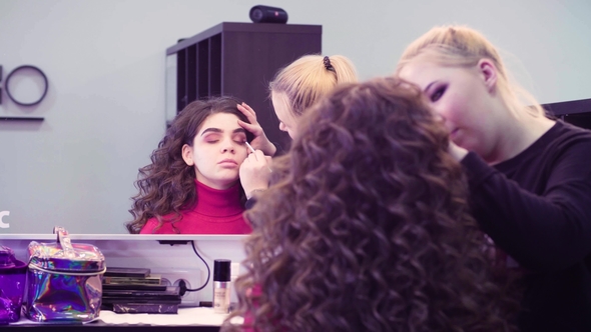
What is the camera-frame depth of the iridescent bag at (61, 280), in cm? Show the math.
Edge pixels: (62, 227), (62, 321)
Actual size parallel to the image plane ≈ 20.5 cm
Size in pixels = 321 - 227 = 94 px
Focal length ≈ 1250 px
Depth = focal length * actual size / size in pixels = 1250 * 20.5 / 94 = 272.6 cm
